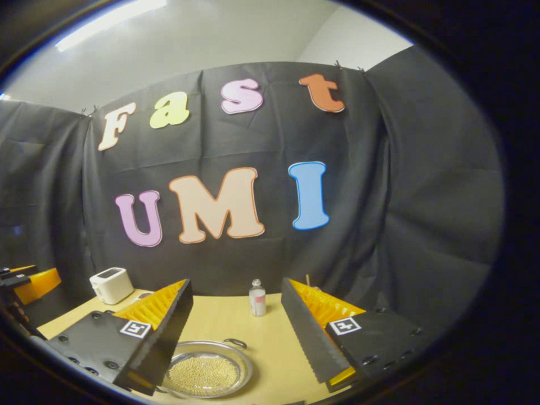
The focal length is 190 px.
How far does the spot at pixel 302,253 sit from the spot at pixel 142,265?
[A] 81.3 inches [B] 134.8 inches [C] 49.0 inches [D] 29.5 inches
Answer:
[D]
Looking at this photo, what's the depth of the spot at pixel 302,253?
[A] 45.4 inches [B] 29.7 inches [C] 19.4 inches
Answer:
[B]
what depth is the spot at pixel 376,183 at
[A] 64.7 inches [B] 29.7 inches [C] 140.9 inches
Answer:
[B]
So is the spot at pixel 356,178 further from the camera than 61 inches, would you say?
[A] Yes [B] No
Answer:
[B]
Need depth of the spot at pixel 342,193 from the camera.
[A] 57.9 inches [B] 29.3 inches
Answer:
[B]
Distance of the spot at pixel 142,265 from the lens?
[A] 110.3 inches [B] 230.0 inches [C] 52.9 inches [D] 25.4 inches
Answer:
[D]
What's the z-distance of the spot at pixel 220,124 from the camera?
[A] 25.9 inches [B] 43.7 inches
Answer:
[A]
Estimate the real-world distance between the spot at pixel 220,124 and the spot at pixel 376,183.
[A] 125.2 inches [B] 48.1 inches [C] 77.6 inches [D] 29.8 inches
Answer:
[D]
